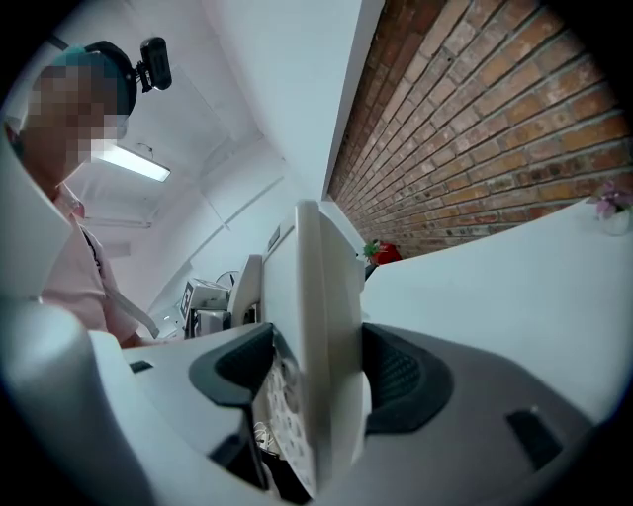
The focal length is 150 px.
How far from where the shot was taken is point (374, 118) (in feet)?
1.821

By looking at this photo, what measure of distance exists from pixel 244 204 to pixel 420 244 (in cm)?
238.0

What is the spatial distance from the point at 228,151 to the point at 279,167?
3.341ft

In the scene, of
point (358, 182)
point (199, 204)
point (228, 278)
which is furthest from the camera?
point (199, 204)

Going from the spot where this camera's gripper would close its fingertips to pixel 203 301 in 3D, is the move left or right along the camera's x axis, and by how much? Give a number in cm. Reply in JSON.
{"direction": "left", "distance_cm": 15.2}

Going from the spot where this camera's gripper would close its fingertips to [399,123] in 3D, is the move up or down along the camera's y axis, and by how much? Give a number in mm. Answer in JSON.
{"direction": "up", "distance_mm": 610}

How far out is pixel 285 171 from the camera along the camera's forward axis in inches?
85.99

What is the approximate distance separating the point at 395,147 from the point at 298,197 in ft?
5.837

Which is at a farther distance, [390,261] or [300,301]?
[390,261]

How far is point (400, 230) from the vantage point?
1.077 m

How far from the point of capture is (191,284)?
0.177 metres

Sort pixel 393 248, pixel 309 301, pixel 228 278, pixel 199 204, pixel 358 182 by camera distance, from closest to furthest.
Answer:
1. pixel 309 301
2. pixel 358 182
3. pixel 393 248
4. pixel 228 278
5. pixel 199 204

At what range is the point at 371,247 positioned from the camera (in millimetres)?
1488

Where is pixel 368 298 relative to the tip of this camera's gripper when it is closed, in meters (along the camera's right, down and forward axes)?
(0.184, 0.105, 0.372)

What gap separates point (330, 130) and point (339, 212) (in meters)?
1.415

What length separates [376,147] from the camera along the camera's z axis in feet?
2.317

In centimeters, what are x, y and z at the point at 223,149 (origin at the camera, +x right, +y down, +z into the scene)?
(-156.7, -173.2, 199.2)

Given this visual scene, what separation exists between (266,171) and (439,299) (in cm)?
260.1

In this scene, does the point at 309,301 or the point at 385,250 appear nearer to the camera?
the point at 309,301

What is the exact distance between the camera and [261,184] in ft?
7.178

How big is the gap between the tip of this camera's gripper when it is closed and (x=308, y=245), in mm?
66

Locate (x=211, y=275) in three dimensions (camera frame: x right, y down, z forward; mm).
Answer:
(-1816, 400, 2272)

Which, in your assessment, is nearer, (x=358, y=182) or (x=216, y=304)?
(x=216, y=304)

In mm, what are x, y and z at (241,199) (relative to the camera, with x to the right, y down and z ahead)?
(-1195, -858, 2195)

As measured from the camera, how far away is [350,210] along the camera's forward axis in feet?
5.734

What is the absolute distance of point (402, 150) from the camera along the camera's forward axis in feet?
1.889

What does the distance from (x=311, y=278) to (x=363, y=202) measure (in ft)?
4.621
